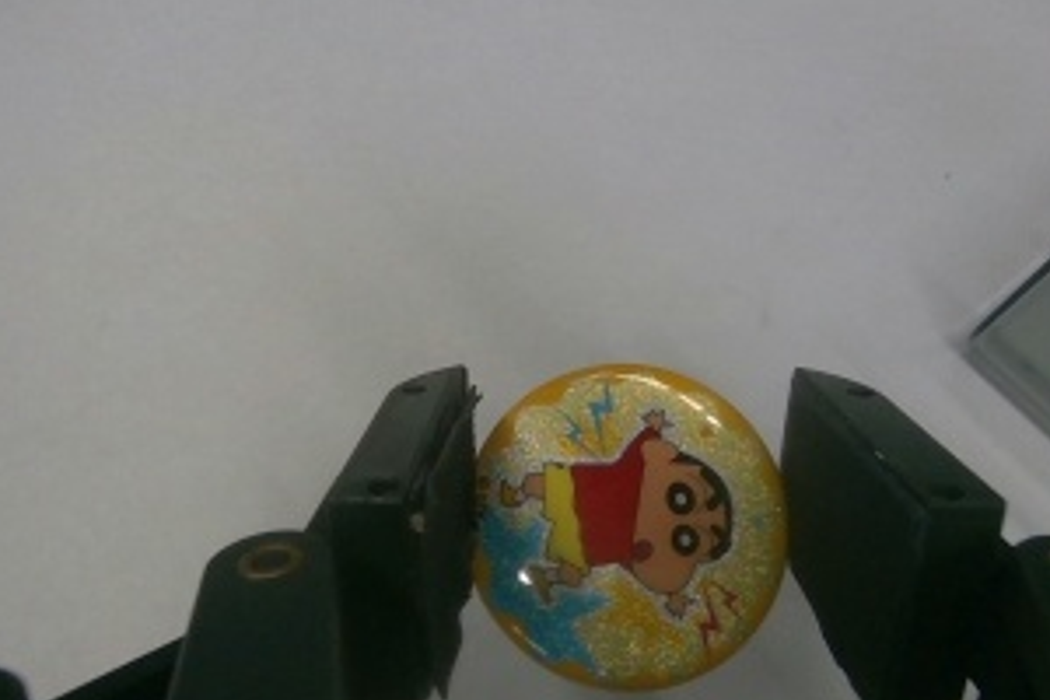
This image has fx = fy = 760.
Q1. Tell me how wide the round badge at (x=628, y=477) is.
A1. 35 mm

